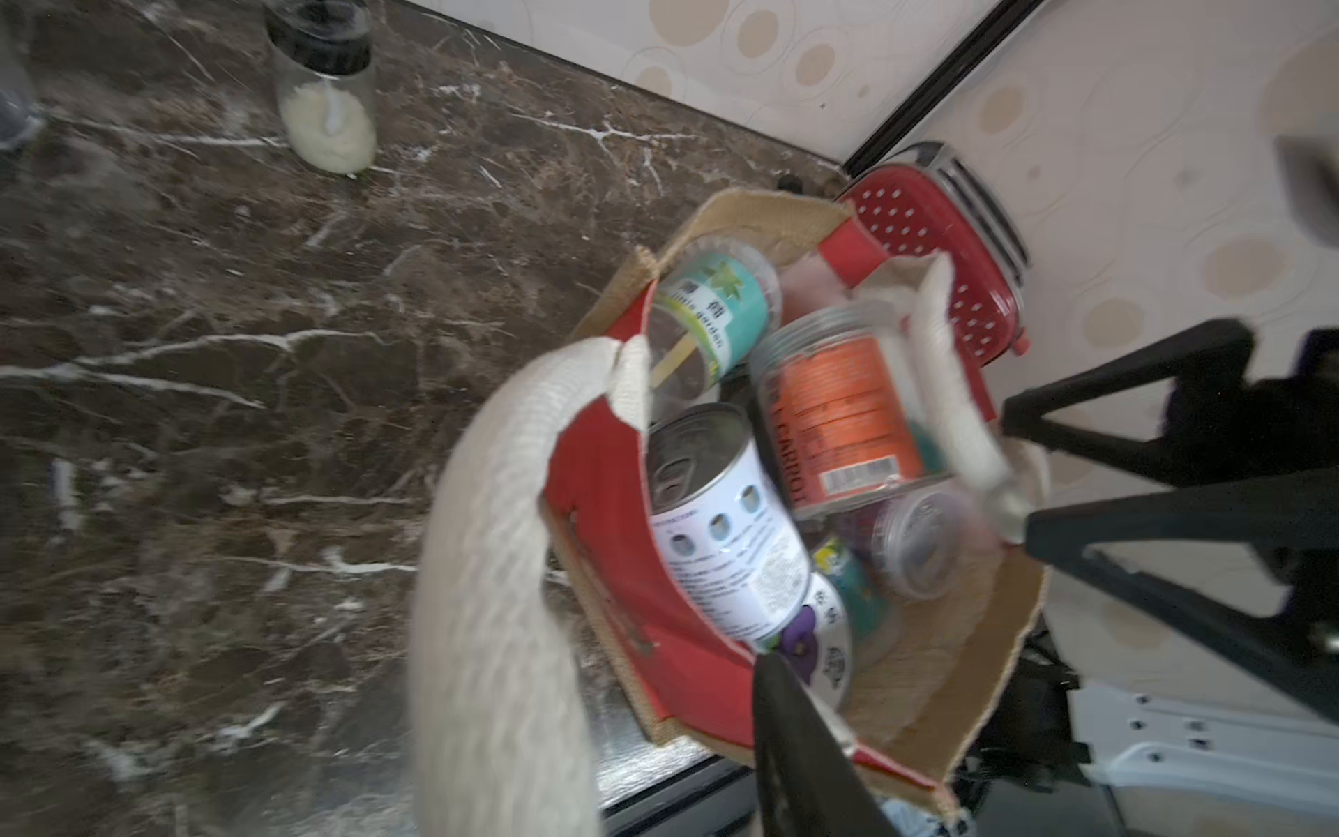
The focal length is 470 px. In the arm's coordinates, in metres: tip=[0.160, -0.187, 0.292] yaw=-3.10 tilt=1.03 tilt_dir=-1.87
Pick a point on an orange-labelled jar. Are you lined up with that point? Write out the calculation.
Orange-labelled jar: at (841, 406)
Going straight down, the gripper lands at: (463, 675)
Gap right in the image ≈ 0.114 m
Gap up in the image ≈ 0.105 m
Image right, in the arm's axes = (cos(yaw), sin(yaw)) = (cos(-3.10), sin(-3.10)) = (-0.999, -0.042)
Image up, in the arm's axes = (-sin(yaw), cos(yaw)) = (0.042, -0.999)
Move = gap right × image right + gap up × image up = 0.114 × (-0.999, -0.042) + 0.105 × (0.042, -0.999) = (-0.109, -0.110) m
New position = tip + move = (0.160, -0.187) + (-0.109, -0.110) = (0.051, -0.297) m
Length of the move = √((-0.109)² + (-0.110)²) = 0.155 m
Lined up (within 0.02 m)? 0.155 ≥ 0.02, so no
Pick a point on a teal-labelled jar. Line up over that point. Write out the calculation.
Teal-labelled jar: at (713, 304)
Going straight down, the gripper lands at: (463, 675)
Gap right in the image ≈ 0.054 m
Gap up in the image ≈ 0.148 m
Image right, in the arm's axes = (cos(yaw), sin(yaw)) = (cos(-3.10), sin(-3.10)) = (-0.999, -0.042)
Image up, in the arm's axes = (-sin(yaw), cos(yaw)) = (0.042, -0.999)
Move = gap right × image right + gap up × image up = 0.054 × (-0.999, -0.042) + 0.148 × (0.042, -0.999) = (-0.048, -0.150) m
New position = tip + move = (0.160, -0.187) + (-0.048, -0.150) = (0.112, -0.337) m
Length of the move = √((-0.048)² + (-0.150)²) = 0.157 m
Already lined up (within 0.02 m)? 0.157 ≥ 0.02, so no
